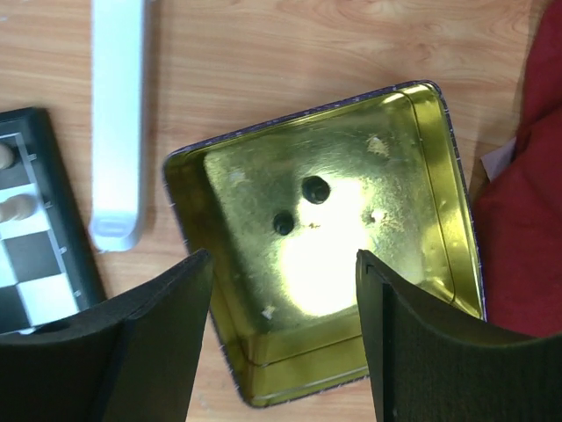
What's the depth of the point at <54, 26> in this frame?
24.9 cm

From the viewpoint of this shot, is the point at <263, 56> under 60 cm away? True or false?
true

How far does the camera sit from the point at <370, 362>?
12.1 cm

